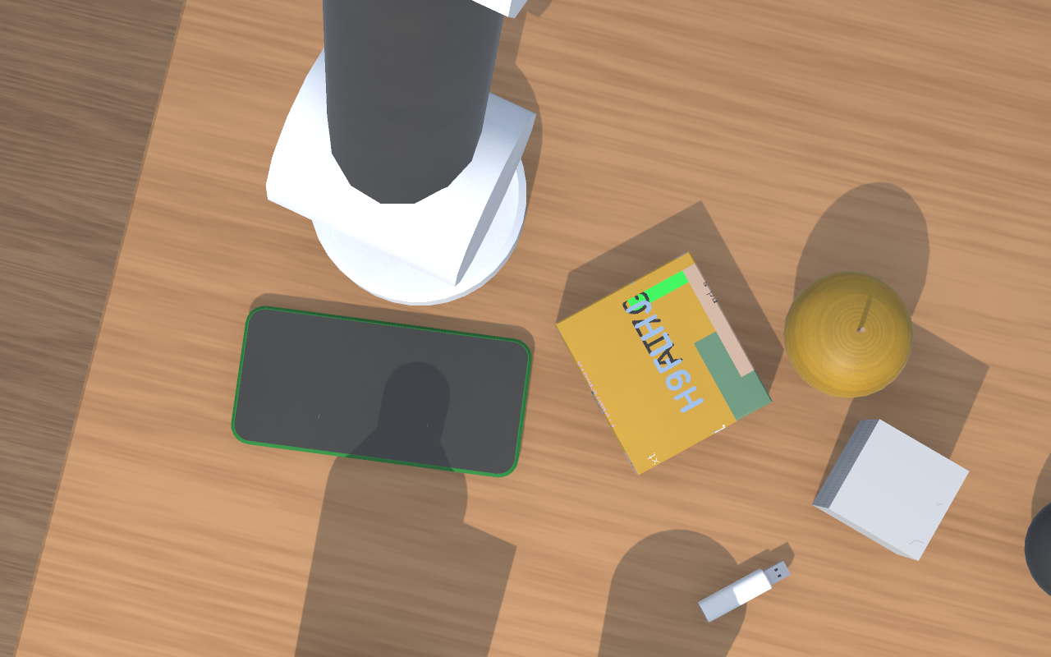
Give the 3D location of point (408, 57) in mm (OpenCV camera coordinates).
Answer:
(-40, -93, 614)

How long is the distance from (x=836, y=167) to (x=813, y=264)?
0.053 m

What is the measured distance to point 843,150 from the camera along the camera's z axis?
0.955 m

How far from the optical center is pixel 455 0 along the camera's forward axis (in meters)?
0.575

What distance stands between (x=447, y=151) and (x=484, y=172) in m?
0.047

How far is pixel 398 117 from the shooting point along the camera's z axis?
669mm

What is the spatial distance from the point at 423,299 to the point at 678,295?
0.131 meters

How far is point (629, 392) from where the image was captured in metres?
0.920

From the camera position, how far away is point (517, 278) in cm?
95.1

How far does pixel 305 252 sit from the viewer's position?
951 millimetres

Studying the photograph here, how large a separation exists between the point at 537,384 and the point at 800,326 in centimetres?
14.3

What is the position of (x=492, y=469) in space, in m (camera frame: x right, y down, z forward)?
(-0.017, 0.073, 0.936)

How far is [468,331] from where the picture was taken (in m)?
0.949

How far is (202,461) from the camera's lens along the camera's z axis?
944 mm

